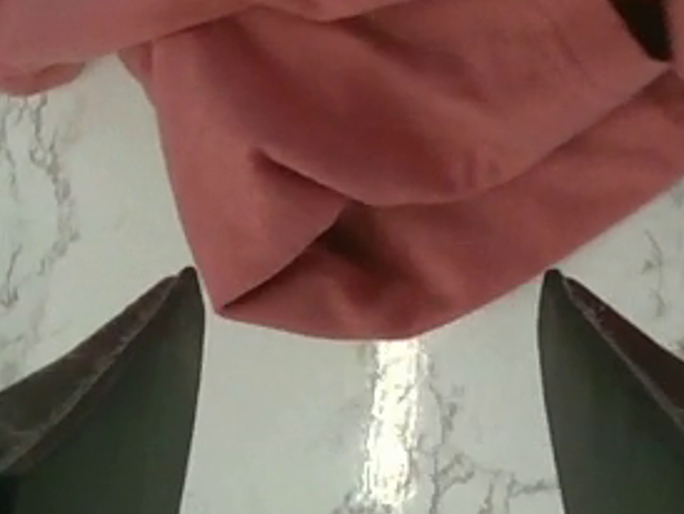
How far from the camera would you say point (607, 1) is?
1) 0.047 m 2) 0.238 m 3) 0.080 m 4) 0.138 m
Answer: 2) 0.238 m
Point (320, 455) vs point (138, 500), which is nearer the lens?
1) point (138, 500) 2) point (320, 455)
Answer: 1) point (138, 500)
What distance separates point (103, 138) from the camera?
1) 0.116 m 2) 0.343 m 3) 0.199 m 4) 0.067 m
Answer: 2) 0.343 m
